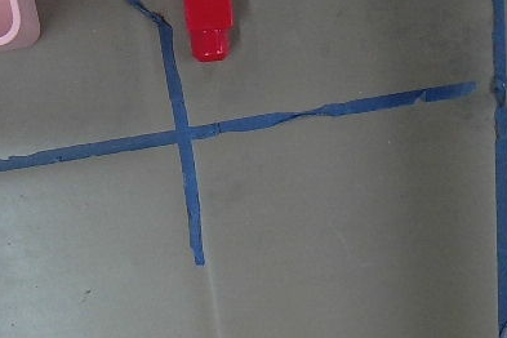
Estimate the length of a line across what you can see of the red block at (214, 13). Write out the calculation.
Actual span ≈ 3.3 cm
Endpoints: (184, 17), (233, 12)
Apparent span = √((233 - 184)² + (17 - 12)²) = 49 px
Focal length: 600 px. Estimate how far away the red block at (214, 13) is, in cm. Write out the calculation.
Depth = focal length · actual span / apparent span = 600 · 3.3 / 49 = 40.4 cm
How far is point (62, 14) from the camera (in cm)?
42.9
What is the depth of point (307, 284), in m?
0.482
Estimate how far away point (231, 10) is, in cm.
40.3
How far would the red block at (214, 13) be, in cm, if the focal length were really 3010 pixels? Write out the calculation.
Depth = focal length · actual span / apparent span = 3010 · 3.3 / 49 = 202.7 cm
